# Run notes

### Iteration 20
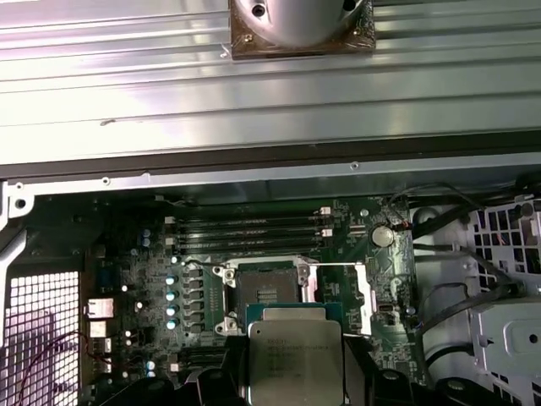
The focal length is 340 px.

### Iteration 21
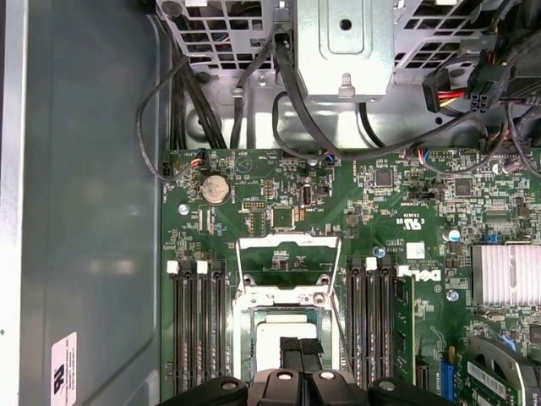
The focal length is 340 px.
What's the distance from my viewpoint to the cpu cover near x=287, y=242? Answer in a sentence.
The distance between the lens and the cpu cover near x=287, y=242 is 24.4 cm.

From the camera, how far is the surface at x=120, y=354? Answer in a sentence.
Looking through the camera, the surface at x=120, y=354 is about 18.4 cm away.

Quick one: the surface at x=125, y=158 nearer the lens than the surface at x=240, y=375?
Yes.

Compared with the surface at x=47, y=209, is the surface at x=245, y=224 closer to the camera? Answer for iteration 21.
No.

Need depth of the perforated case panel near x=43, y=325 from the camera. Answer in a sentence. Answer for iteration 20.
Along the camera's viewing axis, the perforated case panel near x=43, y=325 is 24.7 cm out.

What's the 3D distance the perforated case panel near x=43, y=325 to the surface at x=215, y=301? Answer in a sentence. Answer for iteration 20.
The surface at x=215, y=301 lies at a distance from the perforated case panel near x=43, y=325 of about 13.8 cm.

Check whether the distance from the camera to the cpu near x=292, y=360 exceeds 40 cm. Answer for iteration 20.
No.

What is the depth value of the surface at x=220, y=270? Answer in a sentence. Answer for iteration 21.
The surface at x=220, y=270 lies at roughly 22.6 cm from the camera.

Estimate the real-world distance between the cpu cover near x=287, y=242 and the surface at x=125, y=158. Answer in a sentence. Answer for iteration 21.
Measured in 3D, the distance from the cpu cover near x=287, y=242 to the surface at x=125, y=158 is 12.2 cm.

